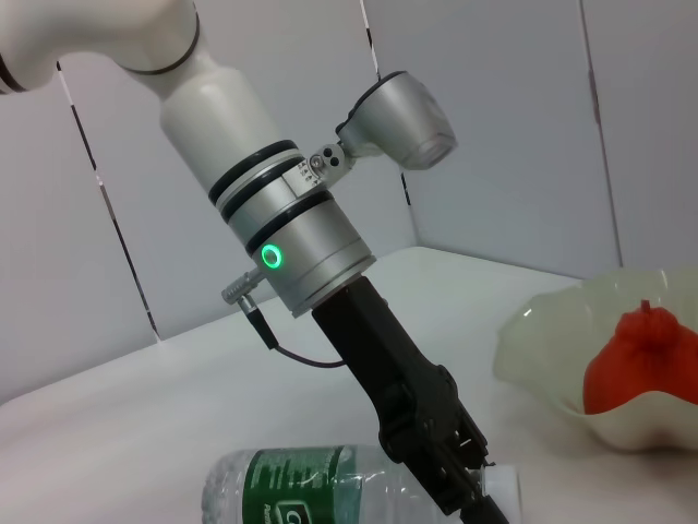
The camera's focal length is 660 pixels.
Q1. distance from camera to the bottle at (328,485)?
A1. 0.336 metres

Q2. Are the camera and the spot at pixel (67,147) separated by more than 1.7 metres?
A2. no

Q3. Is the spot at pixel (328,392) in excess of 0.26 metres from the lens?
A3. yes

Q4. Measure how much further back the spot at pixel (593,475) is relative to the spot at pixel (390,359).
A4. 0.082 metres

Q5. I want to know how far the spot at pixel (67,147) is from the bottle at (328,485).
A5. 0.632 metres

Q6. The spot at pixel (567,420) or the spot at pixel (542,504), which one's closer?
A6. the spot at pixel (542,504)

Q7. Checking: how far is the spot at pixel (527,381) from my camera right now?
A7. 0.461 metres

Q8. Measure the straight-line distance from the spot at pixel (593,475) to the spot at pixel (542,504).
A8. 0.039 metres

